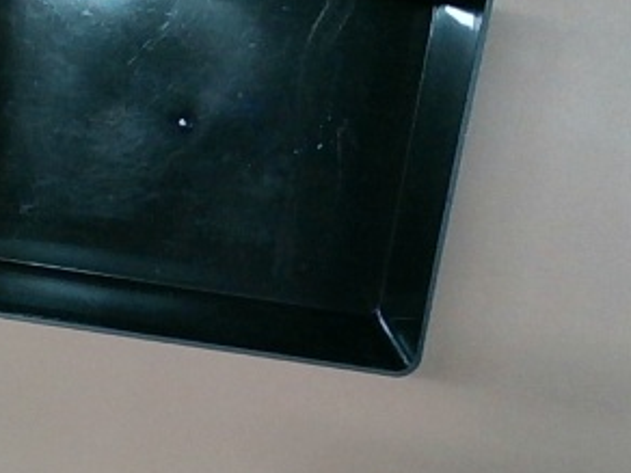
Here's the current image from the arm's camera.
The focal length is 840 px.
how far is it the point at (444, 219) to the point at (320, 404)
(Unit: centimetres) 18.3 cm.
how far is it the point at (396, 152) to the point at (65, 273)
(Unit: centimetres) 23.8 cm.
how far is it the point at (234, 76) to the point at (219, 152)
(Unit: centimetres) 5.0 cm.
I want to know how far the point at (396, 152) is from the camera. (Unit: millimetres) 566 mm.
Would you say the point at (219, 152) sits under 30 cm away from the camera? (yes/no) No.
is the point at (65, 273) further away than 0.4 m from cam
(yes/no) Yes.
